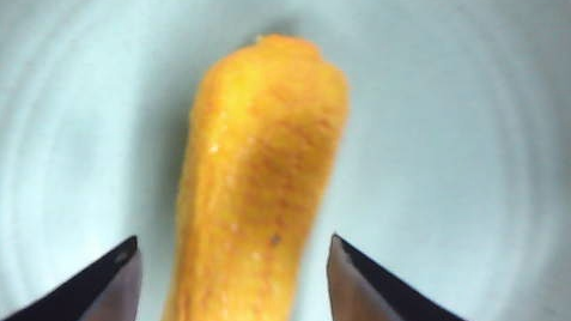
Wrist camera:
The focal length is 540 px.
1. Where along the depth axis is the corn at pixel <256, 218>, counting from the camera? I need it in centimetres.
13.5
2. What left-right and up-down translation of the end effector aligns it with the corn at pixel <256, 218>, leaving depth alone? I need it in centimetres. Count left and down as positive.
-0.5, -0.7
